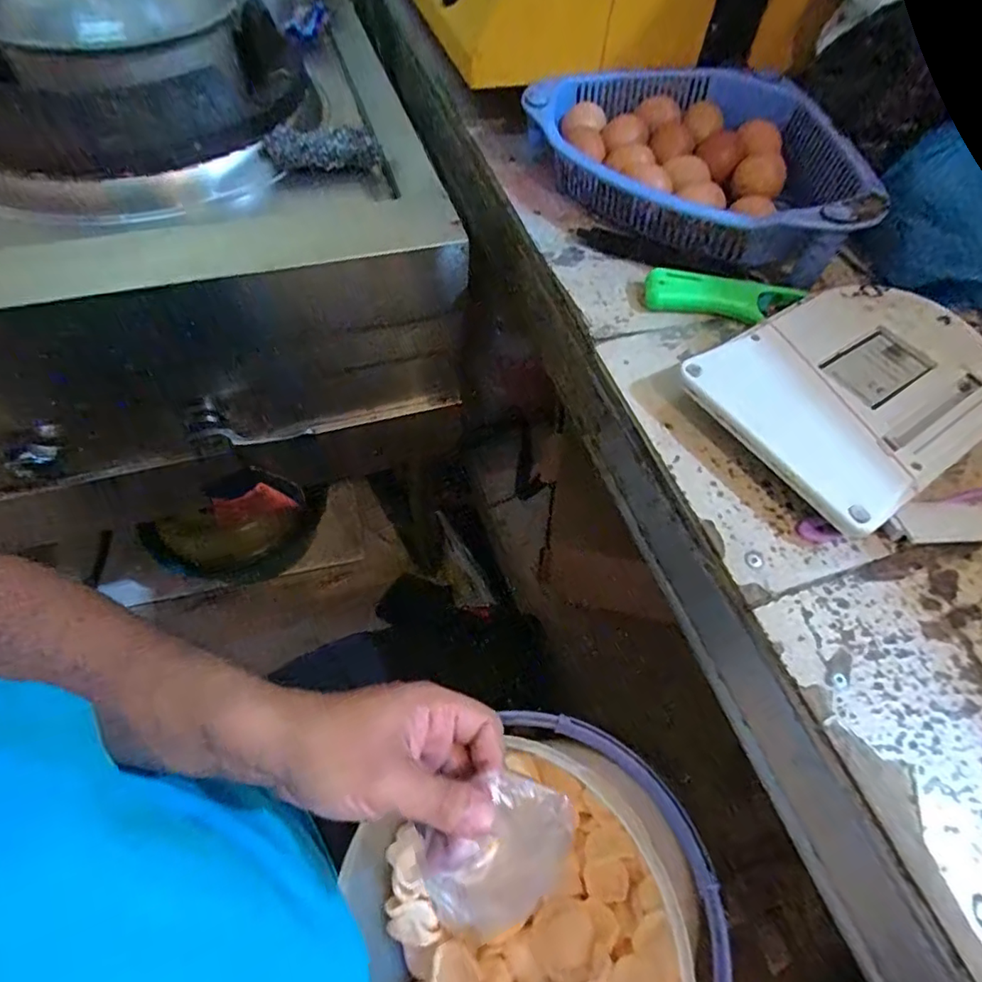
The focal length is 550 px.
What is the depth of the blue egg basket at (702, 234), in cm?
49.2
